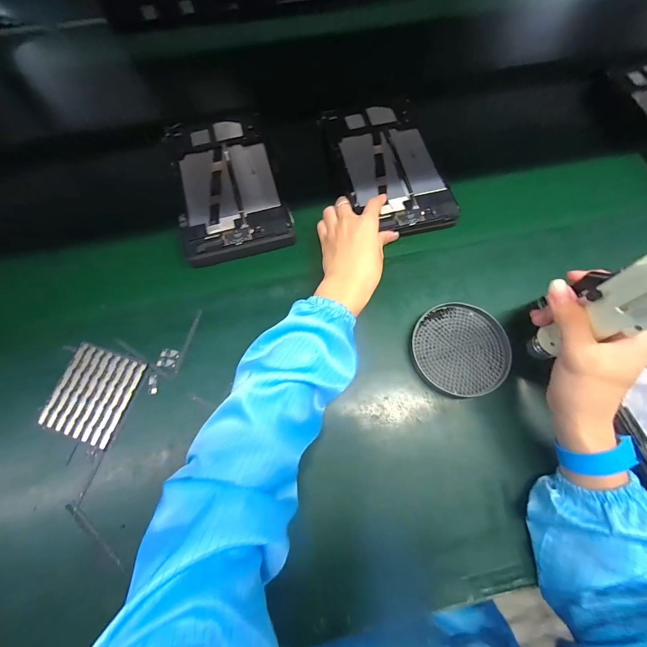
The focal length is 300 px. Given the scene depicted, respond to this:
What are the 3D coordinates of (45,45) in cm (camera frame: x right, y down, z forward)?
(-67.3, -67.4, 73.7)

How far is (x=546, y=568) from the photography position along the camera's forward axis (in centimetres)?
29.4

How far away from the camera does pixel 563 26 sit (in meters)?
1.33

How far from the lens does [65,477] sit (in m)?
0.35

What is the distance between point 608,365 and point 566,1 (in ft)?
6.24

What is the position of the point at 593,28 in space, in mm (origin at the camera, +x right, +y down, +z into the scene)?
(1116, -1222, 1255)

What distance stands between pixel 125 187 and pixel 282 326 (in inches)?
41.00

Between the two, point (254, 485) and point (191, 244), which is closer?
point (254, 485)

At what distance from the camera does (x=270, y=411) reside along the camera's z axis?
9.81 inches

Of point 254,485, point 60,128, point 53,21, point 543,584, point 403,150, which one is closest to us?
point 254,485

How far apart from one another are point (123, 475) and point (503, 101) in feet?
3.12

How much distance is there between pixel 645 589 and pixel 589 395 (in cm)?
15.8

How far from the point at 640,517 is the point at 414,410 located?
19.9cm

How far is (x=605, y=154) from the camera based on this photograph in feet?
1.78

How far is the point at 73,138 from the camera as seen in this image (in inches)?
33.59

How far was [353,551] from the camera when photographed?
13.43 inches

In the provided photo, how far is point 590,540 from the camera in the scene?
27.3 cm

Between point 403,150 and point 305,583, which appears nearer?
point 305,583

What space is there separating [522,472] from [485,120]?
2.405 feet

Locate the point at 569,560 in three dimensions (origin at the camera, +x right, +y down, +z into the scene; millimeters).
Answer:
(227, 218, 279)

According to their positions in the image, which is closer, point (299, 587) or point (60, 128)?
point (299, 587)

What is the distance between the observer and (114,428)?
14.12 inches

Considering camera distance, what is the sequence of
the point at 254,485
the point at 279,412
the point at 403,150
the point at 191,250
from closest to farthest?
the point at 254,485, the point at 279,412, the point at 191,250, the point at 403,150
